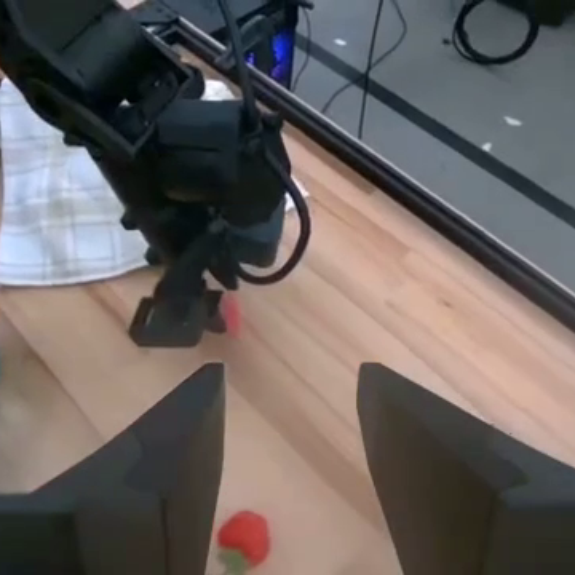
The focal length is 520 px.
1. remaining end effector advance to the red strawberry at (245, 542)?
7.6 in
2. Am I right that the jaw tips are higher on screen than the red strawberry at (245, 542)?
yes
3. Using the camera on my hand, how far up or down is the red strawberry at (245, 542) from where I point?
down 9.8 in
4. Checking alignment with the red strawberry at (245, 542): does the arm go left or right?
left
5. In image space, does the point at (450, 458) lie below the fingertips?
yes
